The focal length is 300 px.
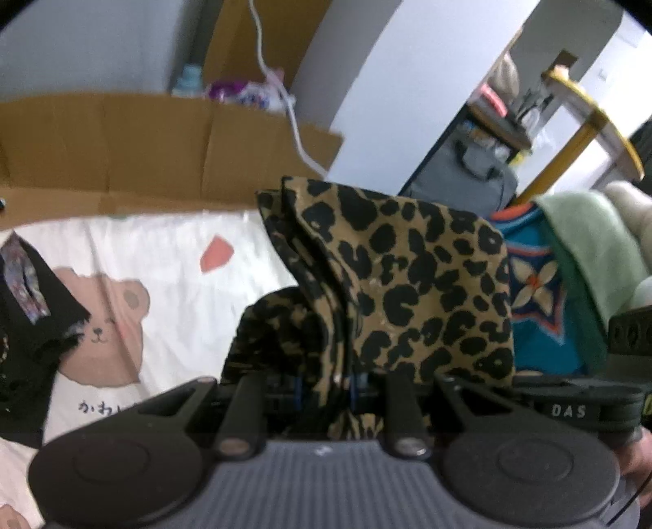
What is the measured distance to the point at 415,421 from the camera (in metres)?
0.068

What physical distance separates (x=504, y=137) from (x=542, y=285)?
478 millimetres

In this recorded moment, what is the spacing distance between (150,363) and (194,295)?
14.5cm

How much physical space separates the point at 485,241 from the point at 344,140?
429 mm

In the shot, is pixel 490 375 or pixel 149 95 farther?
pixel 149 95

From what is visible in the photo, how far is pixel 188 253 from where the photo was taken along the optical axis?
1.739 feet

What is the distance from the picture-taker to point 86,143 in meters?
0.428

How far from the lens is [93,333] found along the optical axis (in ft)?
1.212

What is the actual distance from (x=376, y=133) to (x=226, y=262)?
0.410m

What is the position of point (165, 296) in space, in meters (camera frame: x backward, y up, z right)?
(-0.464, -0.032, -0.267)

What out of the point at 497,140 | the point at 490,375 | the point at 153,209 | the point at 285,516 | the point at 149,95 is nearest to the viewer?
the point at 285,516

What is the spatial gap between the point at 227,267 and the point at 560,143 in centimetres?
209.0

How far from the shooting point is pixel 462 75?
1.607 feet

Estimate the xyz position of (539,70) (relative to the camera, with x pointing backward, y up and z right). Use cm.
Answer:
(-196.1, 217.8, 226.4)

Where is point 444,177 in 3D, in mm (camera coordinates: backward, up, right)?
(-904, 331, 399)

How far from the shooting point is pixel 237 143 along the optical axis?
0.529 meters

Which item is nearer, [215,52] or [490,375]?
[490,375]

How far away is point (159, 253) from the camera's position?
19.83 inches

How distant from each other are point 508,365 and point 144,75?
0.714 m

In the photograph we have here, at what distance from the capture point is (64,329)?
0.311m

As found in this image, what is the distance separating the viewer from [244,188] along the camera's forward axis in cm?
62.0

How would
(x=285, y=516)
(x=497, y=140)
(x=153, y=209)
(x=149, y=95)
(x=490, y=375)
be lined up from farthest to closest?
1. (x=497, y=140)
2. (x=153, y=209)
3. (x=149, y=95)
4. (x=490, y=375)
5. (x=285, y=516)

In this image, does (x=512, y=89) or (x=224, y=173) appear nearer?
(x=224, y=173)
